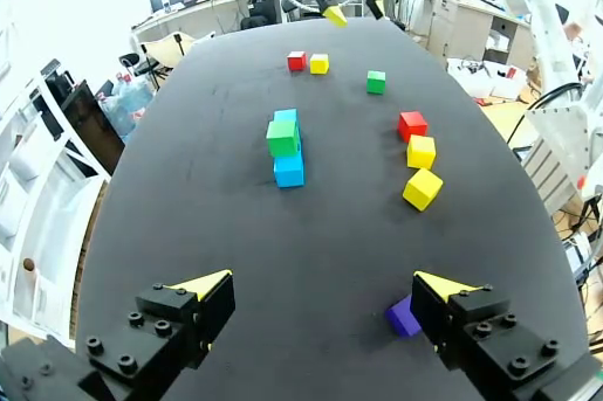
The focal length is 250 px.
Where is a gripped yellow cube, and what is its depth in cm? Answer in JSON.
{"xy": [319, 62], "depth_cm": 43.0}
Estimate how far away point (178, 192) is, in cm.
29.4
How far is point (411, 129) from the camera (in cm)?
30.7
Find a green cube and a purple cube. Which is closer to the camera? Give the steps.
Green cube: at (282, 133), depth: about 25.9 cm
Purple cube: at (399, 315), depth: about 17.2 cm
Compare the depths: 17.2 < 25.9
Closer: purple cube
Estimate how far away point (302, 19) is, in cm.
211.1
